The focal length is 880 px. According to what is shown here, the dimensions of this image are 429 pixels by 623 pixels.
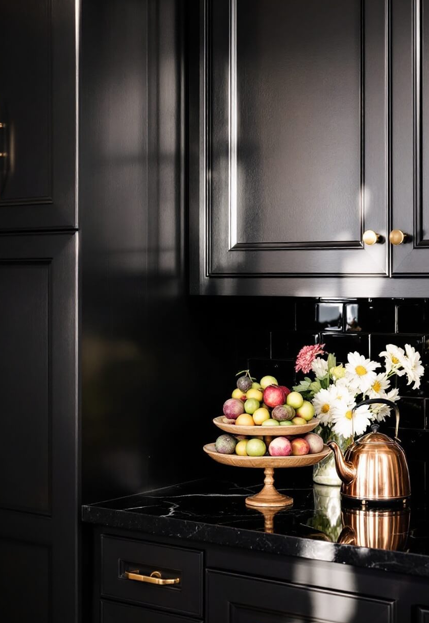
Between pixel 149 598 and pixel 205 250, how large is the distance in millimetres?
908

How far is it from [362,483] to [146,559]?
0.54 meters

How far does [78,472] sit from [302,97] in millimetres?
1070

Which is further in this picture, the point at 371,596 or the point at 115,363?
the point at 115,363

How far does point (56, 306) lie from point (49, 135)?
0.41 metres

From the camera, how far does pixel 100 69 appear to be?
7.01 feet

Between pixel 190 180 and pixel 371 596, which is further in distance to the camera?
pixel 190 180

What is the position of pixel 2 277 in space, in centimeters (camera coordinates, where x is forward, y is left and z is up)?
(220, 53, 8)

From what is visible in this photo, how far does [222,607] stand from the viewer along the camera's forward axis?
76.2 inches

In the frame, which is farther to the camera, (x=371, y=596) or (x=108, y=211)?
(x=108, y=211)

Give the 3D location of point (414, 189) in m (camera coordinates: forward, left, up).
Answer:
(2.04, -0.46, 0.28)

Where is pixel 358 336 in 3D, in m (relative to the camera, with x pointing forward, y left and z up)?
(2.52, -0.41, -0.07)

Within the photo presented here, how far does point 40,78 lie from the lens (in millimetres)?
2126

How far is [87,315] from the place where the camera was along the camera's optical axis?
6.86 ft

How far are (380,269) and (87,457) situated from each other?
0.83 meters

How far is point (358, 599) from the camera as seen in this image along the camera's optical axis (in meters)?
1.77

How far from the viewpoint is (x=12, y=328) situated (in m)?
2.18

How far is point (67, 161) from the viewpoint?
6.81ft

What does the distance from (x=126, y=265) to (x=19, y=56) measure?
576mm

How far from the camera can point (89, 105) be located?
2.10m

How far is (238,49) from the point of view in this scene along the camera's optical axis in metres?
2.31
